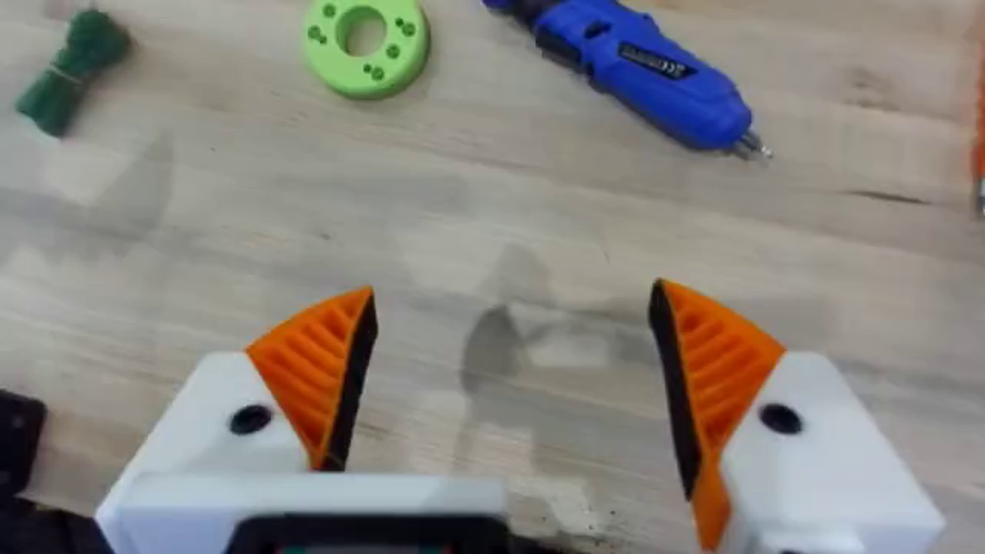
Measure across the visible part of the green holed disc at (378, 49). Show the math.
Physical span ≈ 8.7 cm
Edges: (305, 49), (427, 49)
Apparent span = 427 - 305 = 122 px
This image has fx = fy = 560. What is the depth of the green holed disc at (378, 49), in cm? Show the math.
Depth = focal length × physical span / apparent span = 560 × 8.7 / 122 = 39.9 cm
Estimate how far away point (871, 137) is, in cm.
38.5
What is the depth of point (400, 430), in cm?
39.9
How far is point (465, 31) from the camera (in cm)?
41.6
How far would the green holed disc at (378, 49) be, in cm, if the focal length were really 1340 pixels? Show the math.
Depth = focal length × physical span / apparent span = 1340 × 8.7 / 122 = 95.6 cm
